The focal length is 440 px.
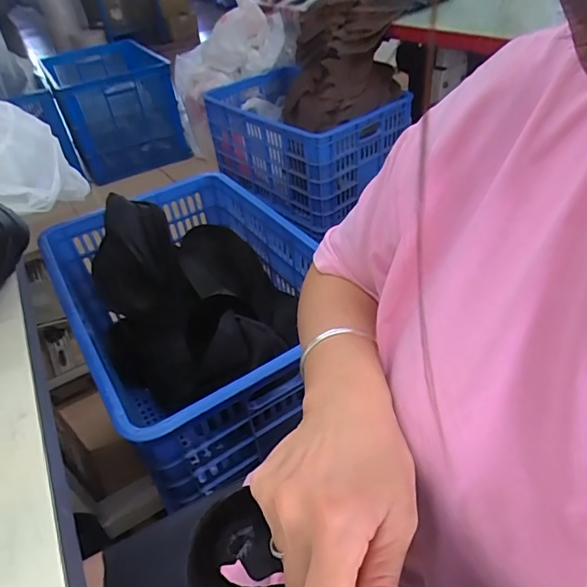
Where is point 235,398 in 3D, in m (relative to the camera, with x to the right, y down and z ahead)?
(-0.075, 0.136, 0.571)

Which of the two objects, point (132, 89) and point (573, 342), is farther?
point (132, 89)

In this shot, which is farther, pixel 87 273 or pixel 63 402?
pixel 63 402

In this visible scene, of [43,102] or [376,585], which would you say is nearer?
[376,585]

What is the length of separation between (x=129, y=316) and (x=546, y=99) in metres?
0.86

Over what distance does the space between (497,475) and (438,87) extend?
4.330 feet

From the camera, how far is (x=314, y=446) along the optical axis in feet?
0.74

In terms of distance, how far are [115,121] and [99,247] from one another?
156.0 centimetres

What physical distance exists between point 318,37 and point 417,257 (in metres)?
1.44

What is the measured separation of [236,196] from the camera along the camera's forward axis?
985mm

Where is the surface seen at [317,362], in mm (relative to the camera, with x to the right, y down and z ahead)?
(16, 46, 295)

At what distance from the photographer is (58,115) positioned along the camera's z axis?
2.25 metres

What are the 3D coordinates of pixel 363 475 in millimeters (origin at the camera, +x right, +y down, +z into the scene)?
(32, 83, 201)

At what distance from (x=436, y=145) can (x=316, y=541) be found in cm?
21.1

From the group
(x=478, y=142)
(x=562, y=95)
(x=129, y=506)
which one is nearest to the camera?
(x=562, y=95)

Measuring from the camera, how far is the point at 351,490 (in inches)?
7.53

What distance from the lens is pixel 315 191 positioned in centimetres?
126.4

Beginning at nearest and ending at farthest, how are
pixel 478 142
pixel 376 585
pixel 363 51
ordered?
1. pixel 376 585
2. pixel 478 142
3. pixel 363 51

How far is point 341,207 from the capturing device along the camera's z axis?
1377mm

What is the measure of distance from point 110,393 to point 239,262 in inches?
17.06

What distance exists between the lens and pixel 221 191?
1.02m

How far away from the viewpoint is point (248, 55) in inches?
57.62

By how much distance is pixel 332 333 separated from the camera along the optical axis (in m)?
0.31
